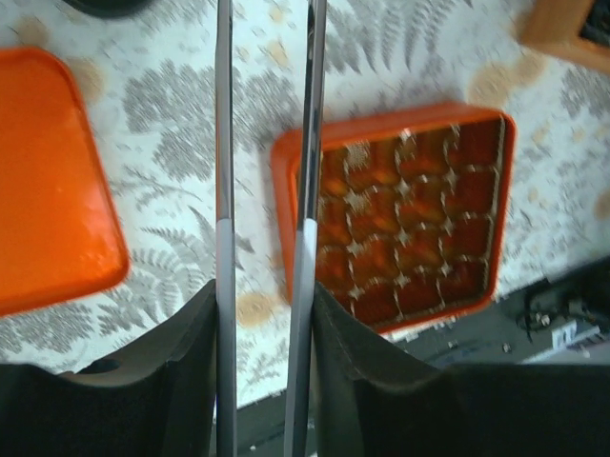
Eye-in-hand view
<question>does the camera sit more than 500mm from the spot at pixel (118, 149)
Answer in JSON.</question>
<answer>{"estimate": false}</answer>
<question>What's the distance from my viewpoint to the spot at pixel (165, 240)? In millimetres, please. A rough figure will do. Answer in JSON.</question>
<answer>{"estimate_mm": 338}</answer>
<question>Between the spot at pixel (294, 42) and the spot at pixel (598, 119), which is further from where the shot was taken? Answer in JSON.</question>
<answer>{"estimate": "spot at pixel (598, 119)"}</answer>
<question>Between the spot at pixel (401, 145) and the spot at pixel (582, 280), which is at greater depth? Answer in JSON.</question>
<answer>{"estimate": "spot at pixel (582, 280)"}</answer>
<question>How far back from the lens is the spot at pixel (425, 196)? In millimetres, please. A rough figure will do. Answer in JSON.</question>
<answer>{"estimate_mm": 349}</answer>
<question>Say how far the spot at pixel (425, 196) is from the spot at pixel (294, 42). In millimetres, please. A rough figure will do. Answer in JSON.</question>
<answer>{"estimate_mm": 161}</answer>
